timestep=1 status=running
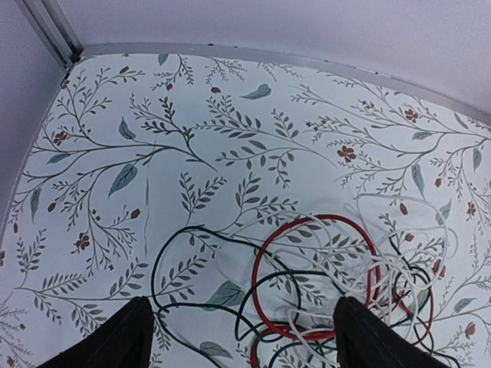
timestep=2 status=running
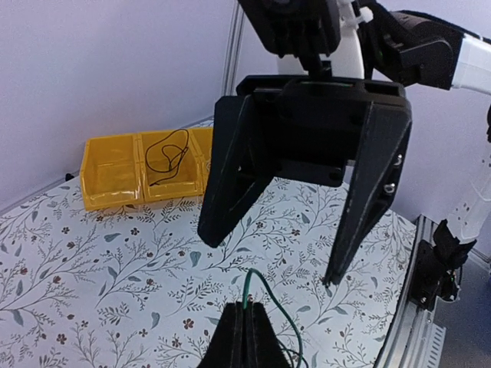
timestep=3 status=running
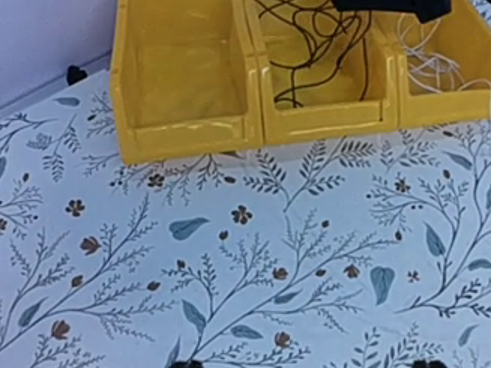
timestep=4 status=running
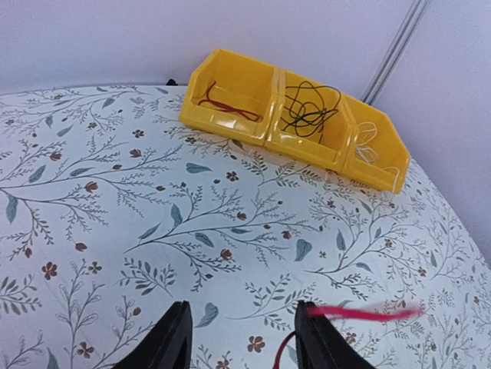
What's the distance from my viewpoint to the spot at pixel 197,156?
338 mm

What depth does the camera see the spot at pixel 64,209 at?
228 mm

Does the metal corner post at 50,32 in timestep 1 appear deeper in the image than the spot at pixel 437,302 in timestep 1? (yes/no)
yes

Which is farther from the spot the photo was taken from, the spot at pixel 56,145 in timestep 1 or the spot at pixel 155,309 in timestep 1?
the spot at pixel 56,145 in timestep 1

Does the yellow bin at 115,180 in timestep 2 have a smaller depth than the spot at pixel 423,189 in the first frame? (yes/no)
no

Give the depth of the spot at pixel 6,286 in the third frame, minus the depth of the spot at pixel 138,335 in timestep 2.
72 mm

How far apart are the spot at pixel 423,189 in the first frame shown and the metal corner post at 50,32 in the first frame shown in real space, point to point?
440 mm

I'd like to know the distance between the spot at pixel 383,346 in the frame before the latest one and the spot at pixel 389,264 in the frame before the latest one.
68 mm

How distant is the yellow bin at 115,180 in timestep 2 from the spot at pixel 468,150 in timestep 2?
860 mm

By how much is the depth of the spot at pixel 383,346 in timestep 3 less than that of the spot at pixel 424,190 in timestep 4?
113 mm

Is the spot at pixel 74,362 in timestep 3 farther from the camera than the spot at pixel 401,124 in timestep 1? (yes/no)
yes

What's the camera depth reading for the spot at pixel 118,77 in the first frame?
231 mm

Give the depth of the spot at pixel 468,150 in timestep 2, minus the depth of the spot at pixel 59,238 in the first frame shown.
315 mm

